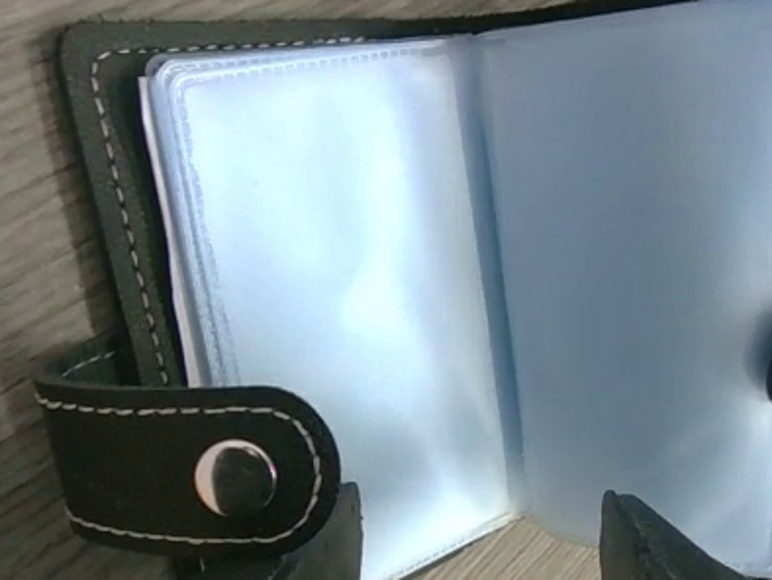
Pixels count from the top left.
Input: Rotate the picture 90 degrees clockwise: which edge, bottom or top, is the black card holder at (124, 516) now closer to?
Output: top
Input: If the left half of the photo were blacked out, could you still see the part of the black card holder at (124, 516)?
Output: no
